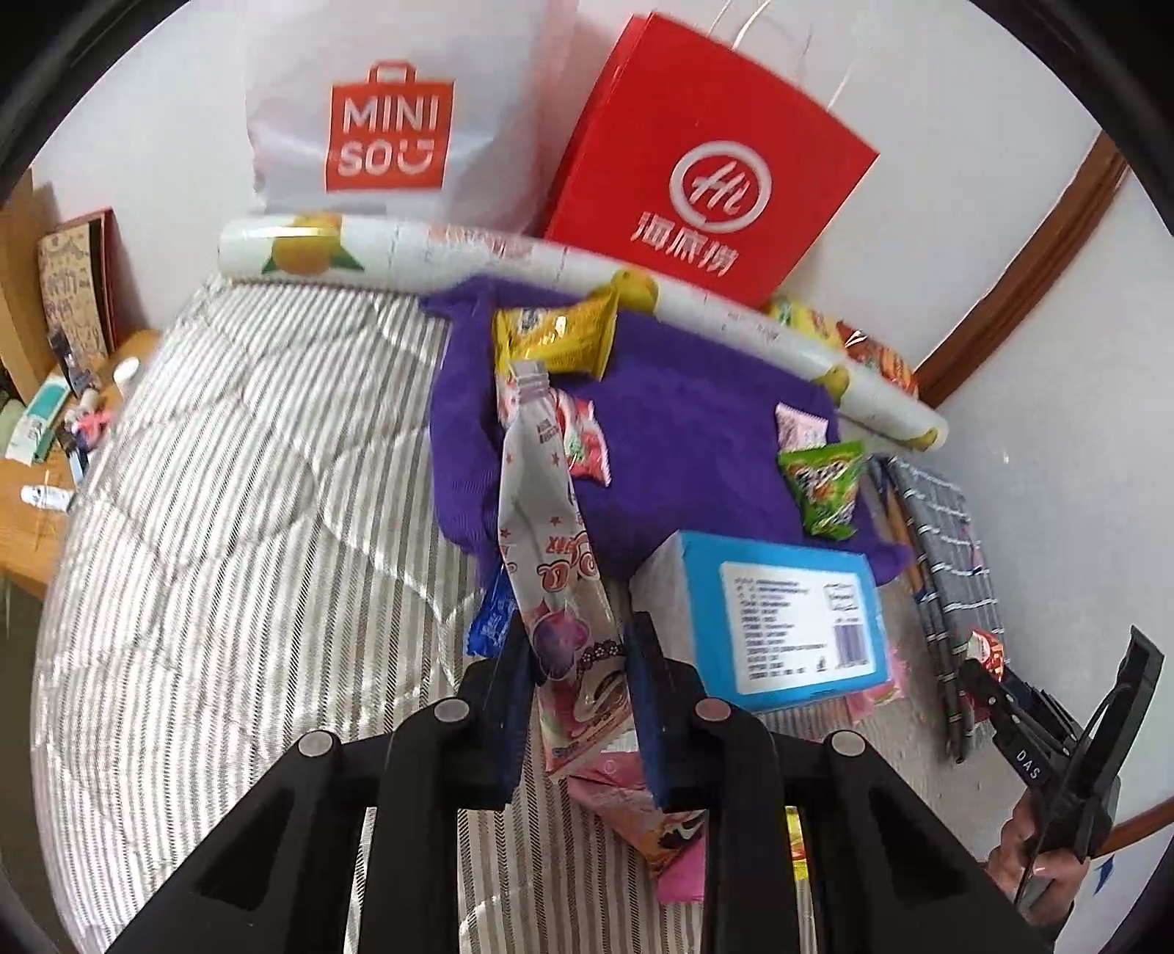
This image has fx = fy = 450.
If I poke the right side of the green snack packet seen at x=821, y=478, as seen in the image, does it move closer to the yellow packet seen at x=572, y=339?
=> yes
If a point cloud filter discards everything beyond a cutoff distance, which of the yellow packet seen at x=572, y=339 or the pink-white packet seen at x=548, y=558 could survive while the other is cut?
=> the pink-white packet
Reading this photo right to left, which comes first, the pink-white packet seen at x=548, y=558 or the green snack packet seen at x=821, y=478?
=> the green snack packet
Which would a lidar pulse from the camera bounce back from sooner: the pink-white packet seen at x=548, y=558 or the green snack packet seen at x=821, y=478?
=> the pink-white packet
